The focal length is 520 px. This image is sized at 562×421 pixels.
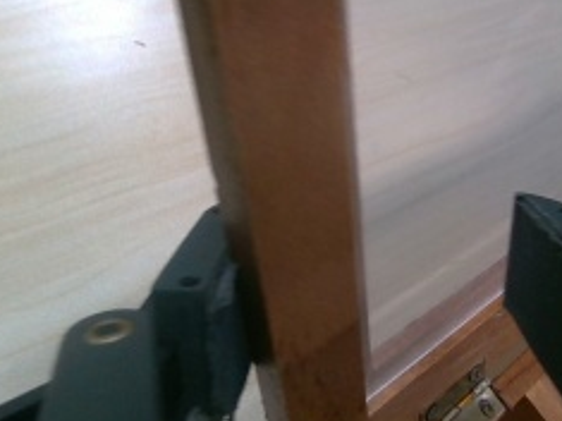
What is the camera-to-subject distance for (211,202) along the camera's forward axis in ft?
0.646

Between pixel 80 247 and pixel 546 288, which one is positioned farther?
pixel 80 247

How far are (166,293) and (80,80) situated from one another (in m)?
0.170

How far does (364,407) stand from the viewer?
8.9cm

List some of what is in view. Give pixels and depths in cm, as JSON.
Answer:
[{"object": "brass hinges", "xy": [460, 415], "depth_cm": 10.4}]

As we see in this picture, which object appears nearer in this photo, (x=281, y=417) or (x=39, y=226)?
(x=281, y=417)

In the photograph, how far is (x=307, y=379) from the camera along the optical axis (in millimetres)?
79

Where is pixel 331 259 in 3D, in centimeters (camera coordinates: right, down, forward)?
(0.7, 0.7, 7.4)

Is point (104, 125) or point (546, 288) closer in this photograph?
point (546, 288)

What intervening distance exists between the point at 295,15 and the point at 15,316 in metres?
0.137

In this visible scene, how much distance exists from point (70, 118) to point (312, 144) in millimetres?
161

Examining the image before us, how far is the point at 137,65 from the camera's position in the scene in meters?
0.226

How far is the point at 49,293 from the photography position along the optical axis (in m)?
0.165

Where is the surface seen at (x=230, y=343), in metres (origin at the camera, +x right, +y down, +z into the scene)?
(-0.007, 0.019, 0.074)

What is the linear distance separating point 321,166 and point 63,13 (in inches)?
8.16

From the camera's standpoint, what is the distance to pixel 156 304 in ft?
0.231

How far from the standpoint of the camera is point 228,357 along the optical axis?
74 millimetres

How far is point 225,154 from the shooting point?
62 mm
